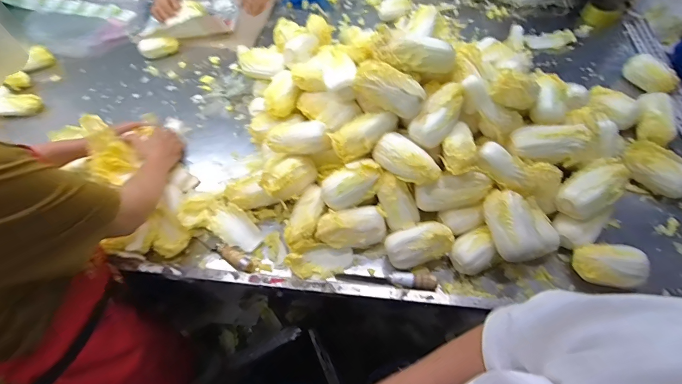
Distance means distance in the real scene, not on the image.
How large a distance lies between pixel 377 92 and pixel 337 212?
253 millimetres

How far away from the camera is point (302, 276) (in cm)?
69.1

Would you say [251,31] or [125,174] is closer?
[125,174]

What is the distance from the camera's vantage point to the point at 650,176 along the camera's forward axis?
754mm

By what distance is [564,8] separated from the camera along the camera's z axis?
44.99 inches

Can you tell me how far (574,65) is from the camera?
102.4 cm

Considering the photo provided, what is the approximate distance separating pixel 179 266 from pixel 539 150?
0.765 meters

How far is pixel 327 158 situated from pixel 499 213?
14.84 inches

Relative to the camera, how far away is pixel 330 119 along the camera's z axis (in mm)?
767

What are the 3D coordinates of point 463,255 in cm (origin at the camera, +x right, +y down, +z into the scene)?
(23.7, 12.3, 66.7)

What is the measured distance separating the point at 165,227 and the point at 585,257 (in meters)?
0.854

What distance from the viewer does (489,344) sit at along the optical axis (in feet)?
1.241

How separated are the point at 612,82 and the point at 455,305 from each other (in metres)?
0.845

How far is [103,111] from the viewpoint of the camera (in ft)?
3.319

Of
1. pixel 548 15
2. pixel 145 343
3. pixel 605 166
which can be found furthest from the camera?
pixel 548 15

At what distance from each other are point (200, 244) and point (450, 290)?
0.537 metres

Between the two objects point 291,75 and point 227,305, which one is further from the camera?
point 227,305

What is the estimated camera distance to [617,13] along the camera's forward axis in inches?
43.36

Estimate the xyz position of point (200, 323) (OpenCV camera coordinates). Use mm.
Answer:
(-455, 427, 1159)

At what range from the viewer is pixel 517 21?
114.4 cm

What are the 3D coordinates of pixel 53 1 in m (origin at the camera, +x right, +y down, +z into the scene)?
(-1.065, -0.708, 1.318)

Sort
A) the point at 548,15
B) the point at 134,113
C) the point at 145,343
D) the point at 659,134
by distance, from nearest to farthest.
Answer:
the point at 145,343
the point at 659,134
the point at 134,113
the point at 548,15

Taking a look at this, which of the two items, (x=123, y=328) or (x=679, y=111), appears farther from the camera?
(x=679, y=111)
